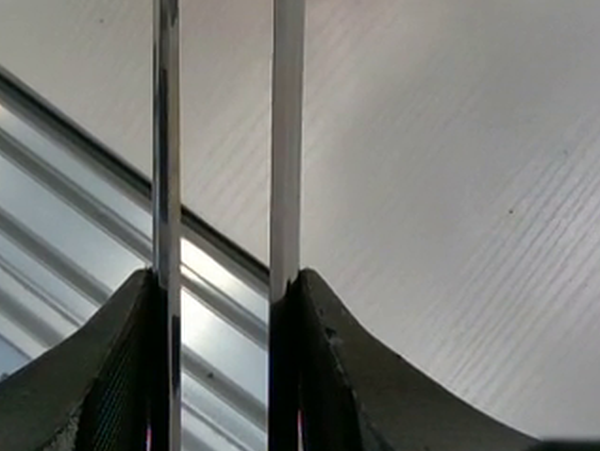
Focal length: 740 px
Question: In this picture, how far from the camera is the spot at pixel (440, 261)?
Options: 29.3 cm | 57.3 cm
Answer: 29.3 cm

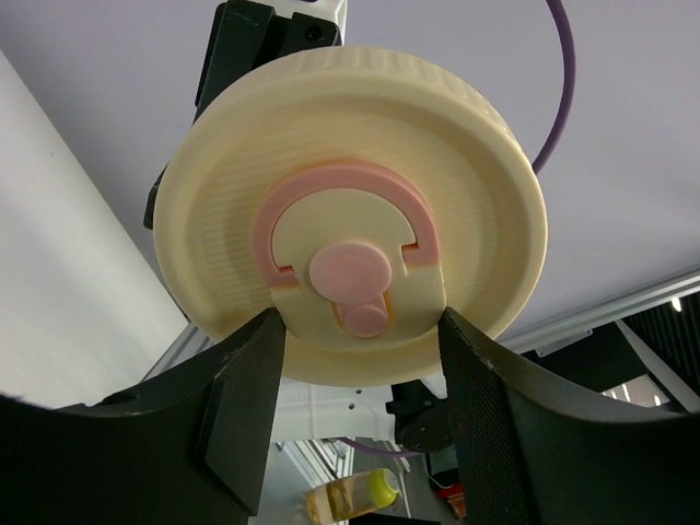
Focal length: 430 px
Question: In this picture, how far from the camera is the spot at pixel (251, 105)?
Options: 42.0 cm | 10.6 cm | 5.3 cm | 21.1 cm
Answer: 10.6 cm

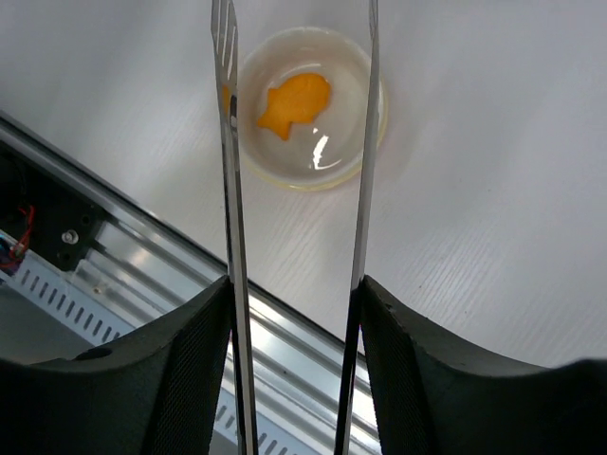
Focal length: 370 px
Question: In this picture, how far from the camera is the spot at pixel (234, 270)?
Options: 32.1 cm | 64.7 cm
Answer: 32.1 cm

